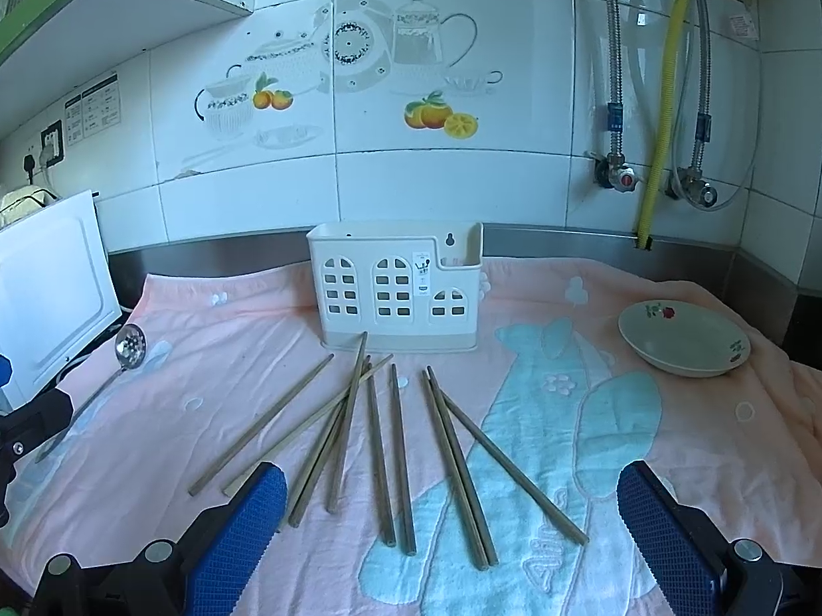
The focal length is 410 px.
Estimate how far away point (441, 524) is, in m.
0.28
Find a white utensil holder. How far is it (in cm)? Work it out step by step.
Pixel: (403, 281)
Edges: (315, 287), (479, 287)
Span in pixels = 479 − 315 = 164 px
Real span ≈ 18.9 cm
Distance = focal length × real span ÷ span in pixels = 410 × 18.9 ÷ 164 = 47.2 cm
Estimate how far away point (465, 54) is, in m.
0.44
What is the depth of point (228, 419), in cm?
37.2
